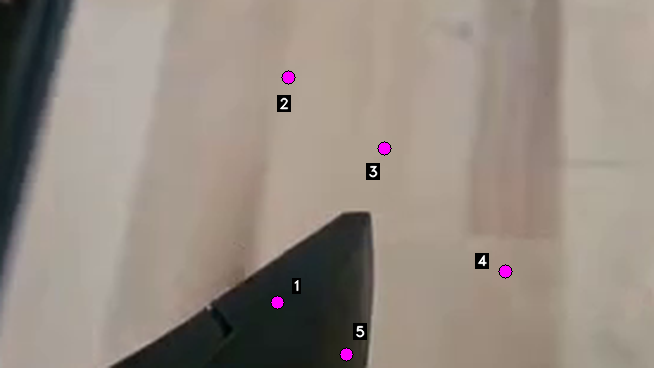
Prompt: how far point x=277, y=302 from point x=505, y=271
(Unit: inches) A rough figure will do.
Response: The Euclidean distance from point x=277, y=302 to point x=505, y=271 measures 6 inches.

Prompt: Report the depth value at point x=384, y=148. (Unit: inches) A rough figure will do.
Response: The depth at point x=384, y=148 is 9 inches.

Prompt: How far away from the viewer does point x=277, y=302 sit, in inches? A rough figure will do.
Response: As far as I can tell, point x=277, y=302 is 3 inches from the camera.

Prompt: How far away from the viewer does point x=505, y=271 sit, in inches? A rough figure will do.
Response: Relative to the camera, point x=505, y=271 sits at a depth of 8 inches.

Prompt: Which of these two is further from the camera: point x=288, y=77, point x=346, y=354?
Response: Comparing how far point x=288, y=77 and point x=346, y=354 are from the camera, the farther is point x=288, y=77.

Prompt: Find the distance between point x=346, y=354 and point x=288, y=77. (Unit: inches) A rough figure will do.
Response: The real-world distance between point x=346, y=354 and point x=288, y=77 is approximately 7 inches.

